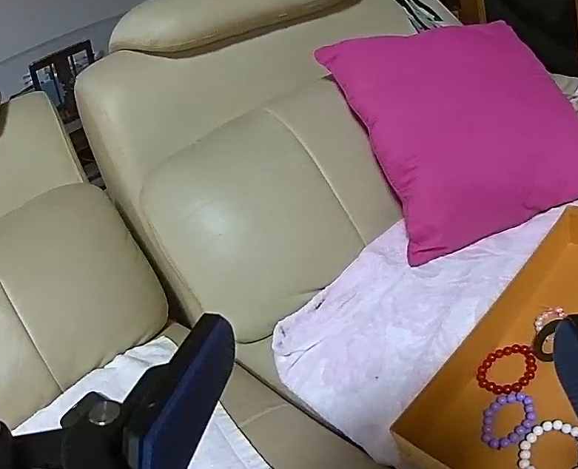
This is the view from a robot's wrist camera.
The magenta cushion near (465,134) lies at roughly 588 millimetres from the camera.
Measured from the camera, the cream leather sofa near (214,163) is 640 millimetres away.
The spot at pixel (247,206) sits 625 millimetres from the camera.
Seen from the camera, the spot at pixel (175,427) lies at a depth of 88 millimetres.
